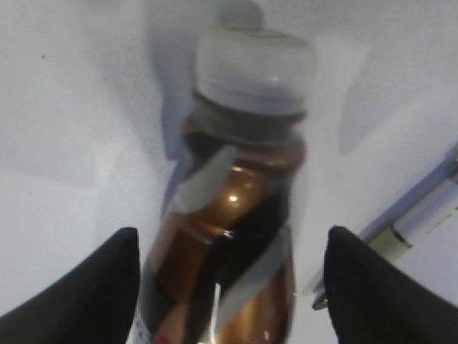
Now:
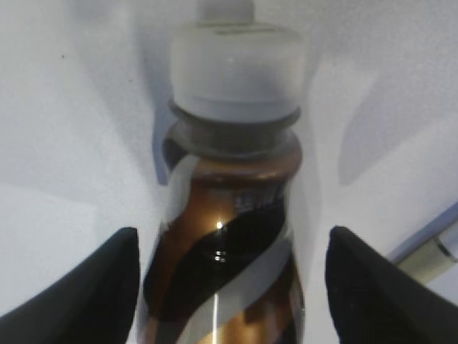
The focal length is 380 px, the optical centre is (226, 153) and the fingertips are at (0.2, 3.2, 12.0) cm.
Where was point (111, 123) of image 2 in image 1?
[120, 107]
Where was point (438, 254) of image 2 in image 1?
[394, 241]
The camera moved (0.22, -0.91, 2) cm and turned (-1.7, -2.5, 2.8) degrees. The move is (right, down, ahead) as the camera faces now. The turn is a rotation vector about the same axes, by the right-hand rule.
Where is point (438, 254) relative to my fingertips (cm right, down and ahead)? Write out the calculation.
Match in image 1: (394, 241)
Lens distortion: small
With the camera's turn undone = (394, 241) rotated by (1.7, 2.5, -2.8) degrees = (417, 222)
Parallax in y = 222 - 254 = -32 px
Pixels from centre = 222 - 153 = 69 px
Depth = (focal length * move down - pixels from centre * move ahead) / parallax = (380 * (-0.91) - 69 * 2) / (-32) = (-345.8 - 138) / (-32) = -483.8 / (-32) = 15.1 cm
Right of the camera: about 8.3 cm
Down from the camera: about 3.9 cm
Offset = (right, down, depth) - fingertips = (8.3, 3.9, 15.1) - (0.2, 3.2, 12.0) = (8.1, 0.7, 3.1) cm
Between the fingers? no
